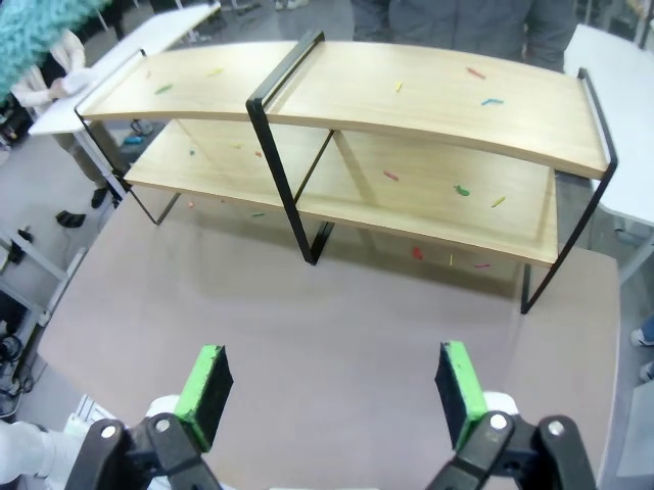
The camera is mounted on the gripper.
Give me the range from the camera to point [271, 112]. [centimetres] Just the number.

40.6

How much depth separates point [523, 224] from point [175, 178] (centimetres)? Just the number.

17.6

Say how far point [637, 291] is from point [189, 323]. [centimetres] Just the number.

183.5

